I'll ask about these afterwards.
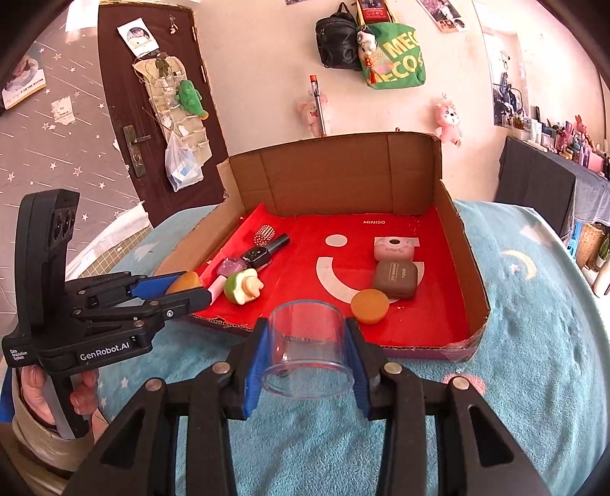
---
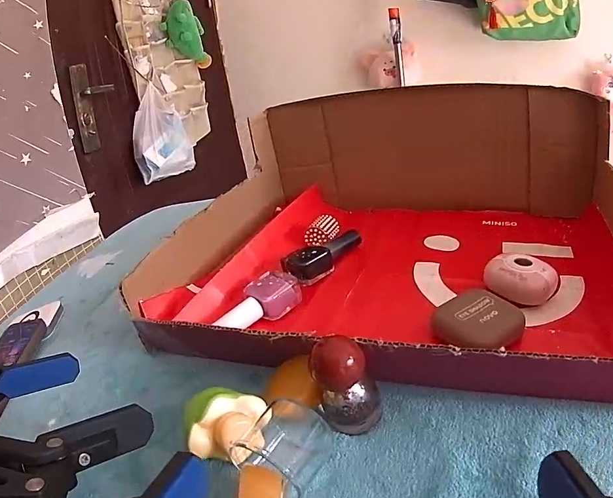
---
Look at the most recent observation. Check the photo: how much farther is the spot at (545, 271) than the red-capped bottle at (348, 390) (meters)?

0.062 metres

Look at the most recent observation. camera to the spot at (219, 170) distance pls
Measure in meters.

1.524 metres

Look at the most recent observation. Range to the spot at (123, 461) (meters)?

0.199 metres

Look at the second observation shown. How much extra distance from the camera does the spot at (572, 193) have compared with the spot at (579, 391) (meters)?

0.180 metres

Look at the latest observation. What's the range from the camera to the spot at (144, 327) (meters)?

0.269 metres

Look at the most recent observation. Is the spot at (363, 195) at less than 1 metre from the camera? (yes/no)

Yes

